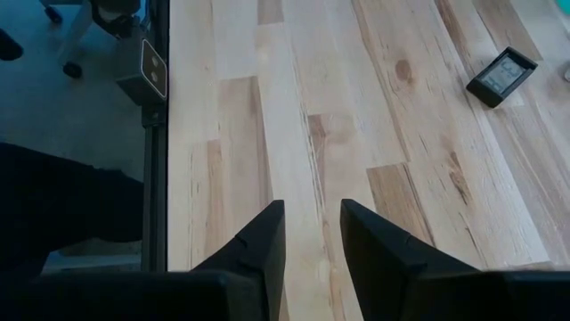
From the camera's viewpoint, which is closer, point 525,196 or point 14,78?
point 525,196

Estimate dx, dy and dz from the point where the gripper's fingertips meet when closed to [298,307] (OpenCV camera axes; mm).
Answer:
(-4, 97, 118)

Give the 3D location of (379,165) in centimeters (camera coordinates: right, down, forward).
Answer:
(8.3, 0.4, 26.9)

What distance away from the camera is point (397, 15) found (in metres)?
0.335

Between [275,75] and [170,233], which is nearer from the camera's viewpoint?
[170,233]

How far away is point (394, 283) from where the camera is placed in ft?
0.210

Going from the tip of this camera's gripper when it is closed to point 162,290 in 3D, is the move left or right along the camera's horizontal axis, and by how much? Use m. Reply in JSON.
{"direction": "left", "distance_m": 0.026}

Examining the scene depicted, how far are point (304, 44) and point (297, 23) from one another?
0.031 m

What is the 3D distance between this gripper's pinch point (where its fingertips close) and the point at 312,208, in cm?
14.8

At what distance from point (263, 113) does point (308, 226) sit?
0.394 feet

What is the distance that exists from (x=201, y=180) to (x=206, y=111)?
74 mm

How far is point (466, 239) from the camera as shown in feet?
0.799

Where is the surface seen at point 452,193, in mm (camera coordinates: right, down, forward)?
(146, 29, 258)

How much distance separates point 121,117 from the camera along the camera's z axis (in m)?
1.230

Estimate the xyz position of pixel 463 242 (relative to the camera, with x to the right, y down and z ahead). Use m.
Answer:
(0.146, 0.069, 0.243)

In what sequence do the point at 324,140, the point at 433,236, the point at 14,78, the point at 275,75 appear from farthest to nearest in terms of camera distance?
1. the point at 14,78
2. the point at 275,75
3. the point at 324,140
4. the point at 433,236

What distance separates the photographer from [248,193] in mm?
261

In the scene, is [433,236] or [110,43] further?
[110,43]

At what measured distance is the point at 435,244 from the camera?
0.795 ft

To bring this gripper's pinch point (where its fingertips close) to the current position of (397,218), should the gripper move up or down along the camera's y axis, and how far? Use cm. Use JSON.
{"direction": "down", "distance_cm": 3.1}

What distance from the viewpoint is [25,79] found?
1.307 meters

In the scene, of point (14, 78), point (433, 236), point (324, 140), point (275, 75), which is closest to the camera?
point (433, 236)

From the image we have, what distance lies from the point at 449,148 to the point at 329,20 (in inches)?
7.68

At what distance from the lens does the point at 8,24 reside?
1420mm

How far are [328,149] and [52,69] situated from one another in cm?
160.2

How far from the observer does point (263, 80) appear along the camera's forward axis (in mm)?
305

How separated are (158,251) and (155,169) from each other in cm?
7.5
